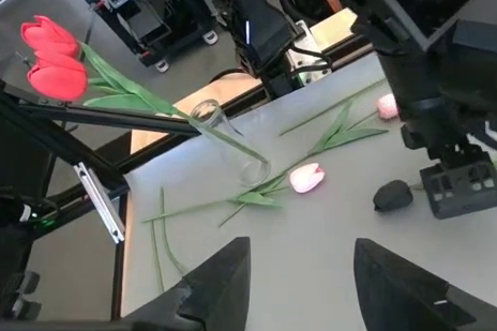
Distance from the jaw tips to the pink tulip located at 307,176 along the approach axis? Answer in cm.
Roughly 35.5cm ahead of the tips.
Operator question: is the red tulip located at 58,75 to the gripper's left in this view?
yep
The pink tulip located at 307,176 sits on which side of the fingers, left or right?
Confirmed: right.
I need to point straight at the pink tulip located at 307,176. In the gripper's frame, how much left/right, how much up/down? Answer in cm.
Move 3.7cm right and 9.3cm down.
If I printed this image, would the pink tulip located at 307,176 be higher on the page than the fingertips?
Yep.
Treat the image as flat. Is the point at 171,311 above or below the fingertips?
The point at 171,311 appears below the fingertips in the image.
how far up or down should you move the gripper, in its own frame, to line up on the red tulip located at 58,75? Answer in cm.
It's 4.4cm up.
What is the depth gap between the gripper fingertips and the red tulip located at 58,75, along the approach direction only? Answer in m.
That'd be 0.228m.
